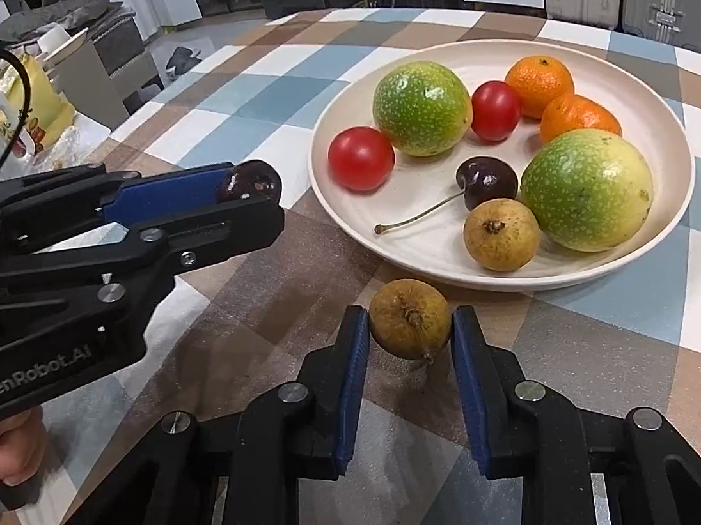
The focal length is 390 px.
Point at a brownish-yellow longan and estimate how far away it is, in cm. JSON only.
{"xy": [409, 318], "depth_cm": 11.3}
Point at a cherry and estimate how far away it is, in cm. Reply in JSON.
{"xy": [249, 181], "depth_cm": 13.6}
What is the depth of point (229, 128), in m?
0.277
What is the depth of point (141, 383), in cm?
14.0
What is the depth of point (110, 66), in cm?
121.4
